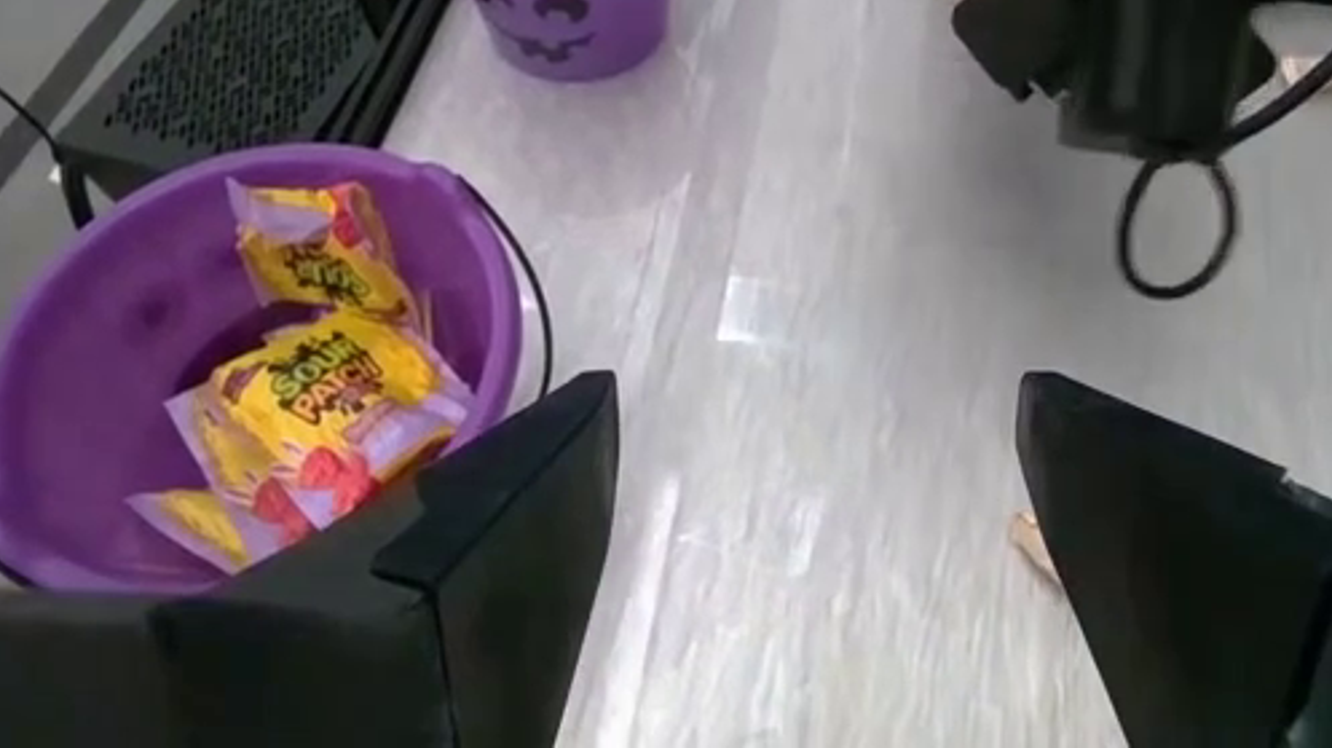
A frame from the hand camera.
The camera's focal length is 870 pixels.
### Can you tell whether the yellow candy packet at (314, 234) is broader than 3 centimeters?
(a) No
(b) Yes
b

### Depth to the yellow candy packet at (314, 234), please.
(a) 68 centimeters
(b) 32 centimeters
(c) 147 centimeters
b

